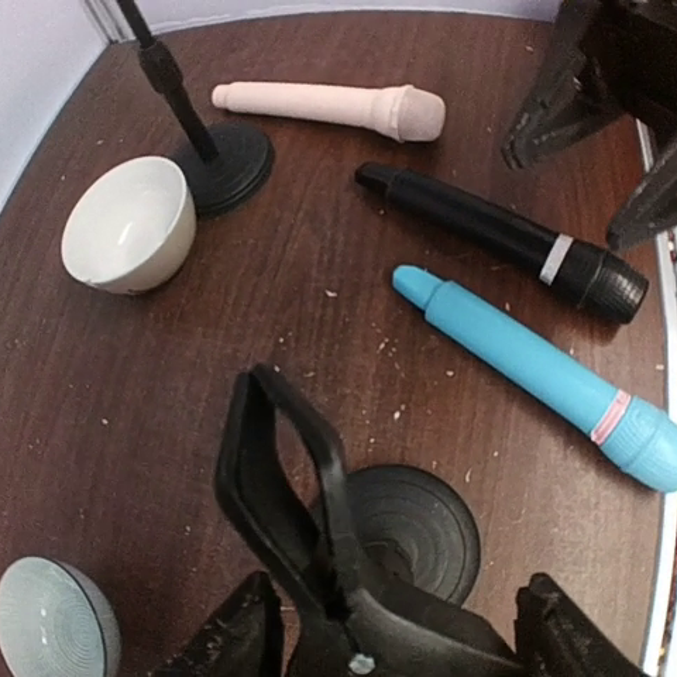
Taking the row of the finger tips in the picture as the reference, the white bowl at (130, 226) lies above it.
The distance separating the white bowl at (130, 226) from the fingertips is 38 cm.
